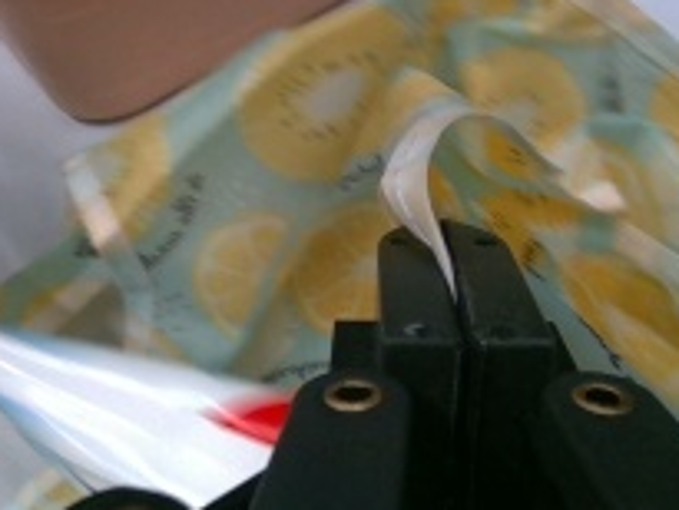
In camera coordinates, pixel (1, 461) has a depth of 21cm.
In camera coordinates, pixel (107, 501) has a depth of 6cm.
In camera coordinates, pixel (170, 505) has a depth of 6cm.
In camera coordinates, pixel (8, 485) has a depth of 21cm.
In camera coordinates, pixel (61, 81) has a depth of 29cm.
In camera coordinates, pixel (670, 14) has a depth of 30cm.
